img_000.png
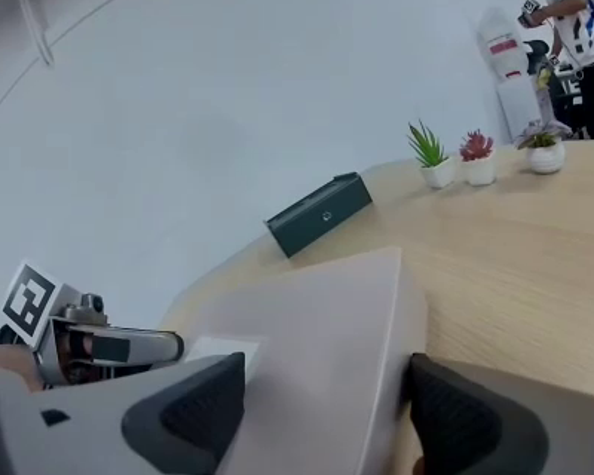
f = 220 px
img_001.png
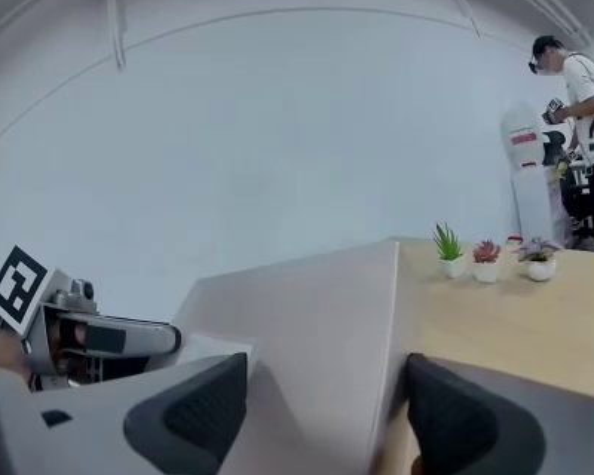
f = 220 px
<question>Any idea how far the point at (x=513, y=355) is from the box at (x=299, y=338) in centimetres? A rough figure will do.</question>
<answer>About 29 centimetres, straight-line.</answer>
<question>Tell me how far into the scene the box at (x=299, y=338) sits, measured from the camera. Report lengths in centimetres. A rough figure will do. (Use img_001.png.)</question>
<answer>10 centimetres, roughly.</answer>
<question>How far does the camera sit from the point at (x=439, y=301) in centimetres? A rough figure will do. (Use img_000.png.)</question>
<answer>Depth: 17 centimetres.</answer>
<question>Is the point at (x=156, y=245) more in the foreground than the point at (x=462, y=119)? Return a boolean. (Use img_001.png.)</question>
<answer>True</answer>
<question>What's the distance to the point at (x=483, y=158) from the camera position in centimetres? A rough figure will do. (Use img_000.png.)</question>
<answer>Its depth is about 26 centimetres.</answer>
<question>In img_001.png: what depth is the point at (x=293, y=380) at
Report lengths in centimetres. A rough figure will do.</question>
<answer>Somewhere near 8 centimetres.</answer>
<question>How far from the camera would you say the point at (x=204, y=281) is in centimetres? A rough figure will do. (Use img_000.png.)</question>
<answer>Roughly 80 centimetres.</answer>
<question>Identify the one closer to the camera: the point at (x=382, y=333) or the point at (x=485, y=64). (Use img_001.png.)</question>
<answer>I'd say the point at (x=382, y=333).</answer>
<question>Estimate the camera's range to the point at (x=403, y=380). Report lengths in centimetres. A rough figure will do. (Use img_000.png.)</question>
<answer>Somewhere near 7 centimetres.</answer>
